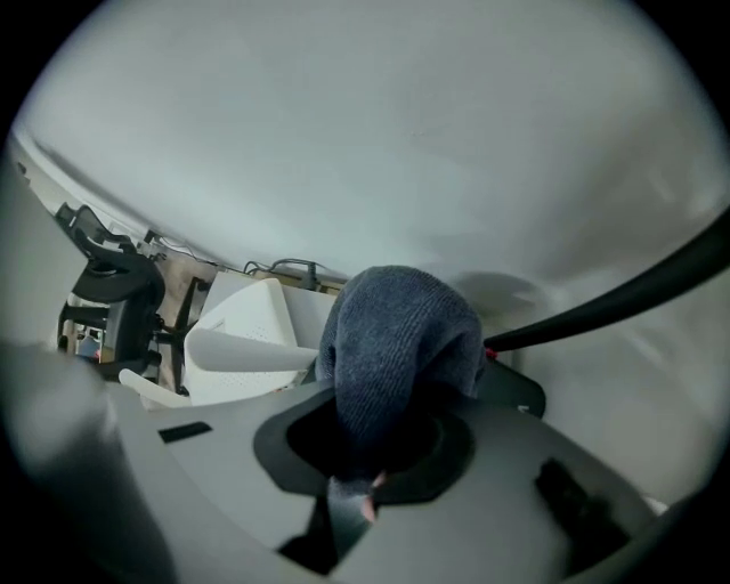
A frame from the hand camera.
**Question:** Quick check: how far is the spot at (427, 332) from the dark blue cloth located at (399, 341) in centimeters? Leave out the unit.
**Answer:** 1.3

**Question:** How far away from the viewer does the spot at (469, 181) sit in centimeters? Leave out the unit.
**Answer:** 7.8

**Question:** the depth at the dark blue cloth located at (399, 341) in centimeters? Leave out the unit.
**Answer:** 6.5

